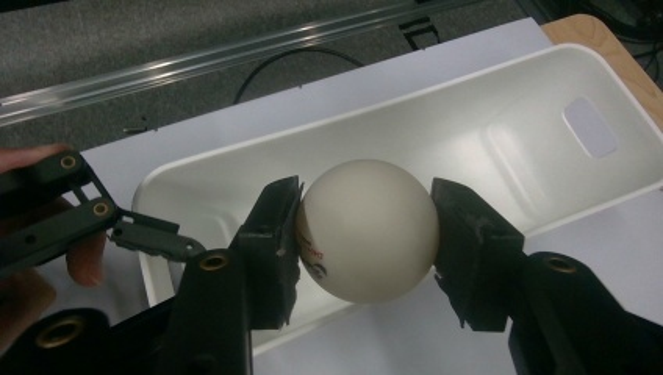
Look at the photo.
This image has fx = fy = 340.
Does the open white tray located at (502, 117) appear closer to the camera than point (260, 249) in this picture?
no
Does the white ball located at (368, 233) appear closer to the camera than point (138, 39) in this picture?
yes
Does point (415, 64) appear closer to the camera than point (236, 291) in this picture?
no
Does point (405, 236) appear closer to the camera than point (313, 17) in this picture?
yes
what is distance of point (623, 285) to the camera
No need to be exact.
10 inches
